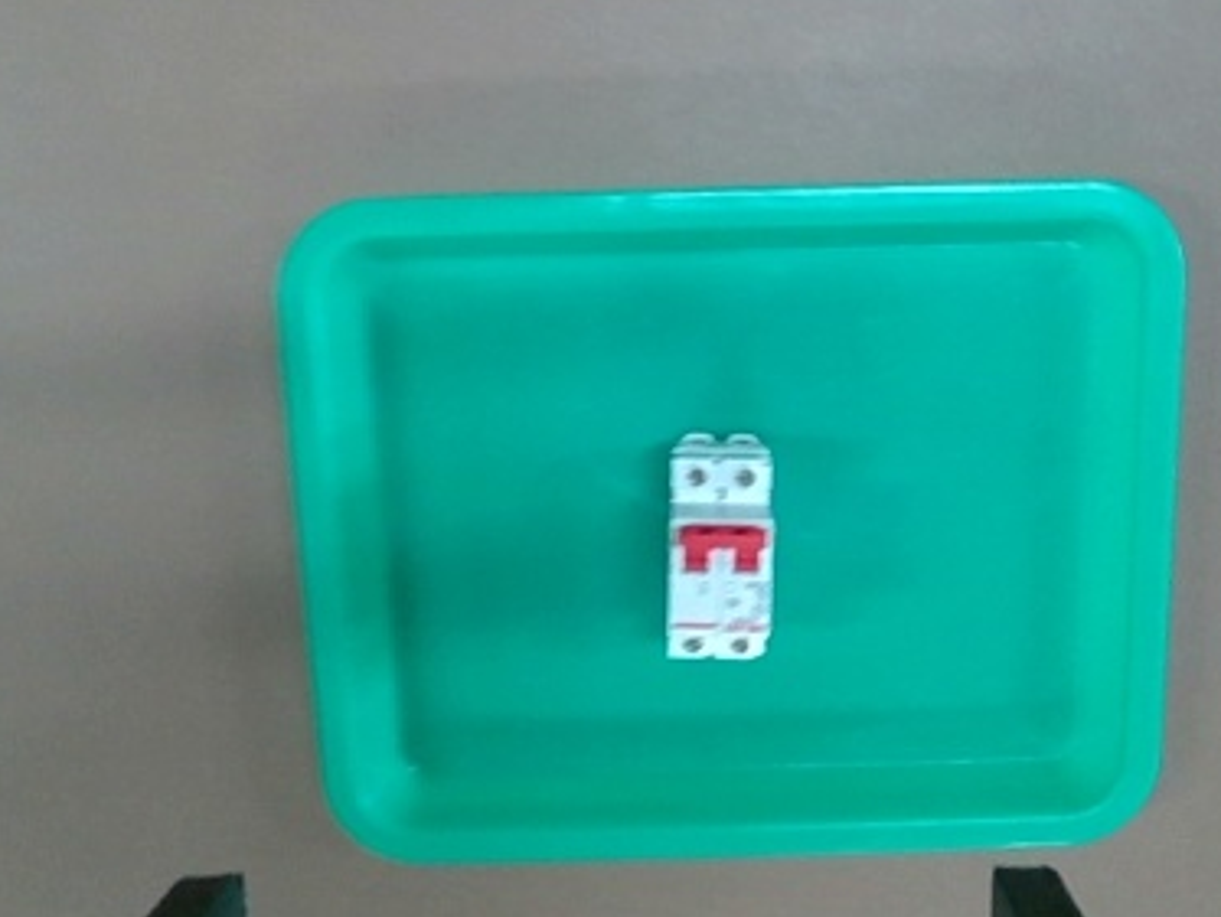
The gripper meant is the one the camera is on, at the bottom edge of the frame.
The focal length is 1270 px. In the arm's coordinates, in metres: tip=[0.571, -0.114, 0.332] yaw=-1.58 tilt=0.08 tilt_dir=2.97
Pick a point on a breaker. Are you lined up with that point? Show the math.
Breaker: pixel (723, 549)
Where the gripper would land: (678, 415)
Error right in the image ≈ 0.017 m
Error up in the image ≈ -0.036 m
Image right, in the arm's axes = (cos(yaw), sin(yaw)) = (cos(-1.58), sin(-1.58)) = (-0.009, -1.000)
Image up, in the arm's axes = (-sin(yaw), cos(yaw)) = (1.000, -0.009)
Move = error right · image right + error up · image up = 0.017 · (-0.009, -1.000) + (-0.036) · (1.000, -0.009) = (-0.036, -0.017) m
New position = tip + move = (0.571, -0.114) + (-0.036, -0.017) = (0.535, -0.131) m
Length of the move = √((-0.036)² + (-0.017)²) = 0.040 m
Lined up (within 0.02 m)? 0.040 ≥ 0.02, so no
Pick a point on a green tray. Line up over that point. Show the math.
Green tray: pixel (357, 755)
Where the gripper would land: (678, 415)
Error right in the image ≈ -0.130 m
Error up in the image ≈ -0.135 m
Image right, in the arm's axes = (cos(yaw), sin(yaw)) = (cos(-1.58), sin(-1.58)) = (-0.009, -1.000)
Image up, in the arm's axes = (-sin(yaw), cos(yaw)) = (1.000, -0.009)
Move = error right · image right + error up · image up = -0.130 · (-0.009, -1.000) + (-0.135) · (1.000, -0.009) = (-0.134, 0.131) m
New position = tip + move = (0.571, -0.114) + (-0.134, 0.131) = (0.437, 0.017) m
Length of the move = √((-0.134)² + 0.131²) = 0.187 m
Lined up to begin with (within 0.02 m)? 0.187 ≥ 0.02, so no
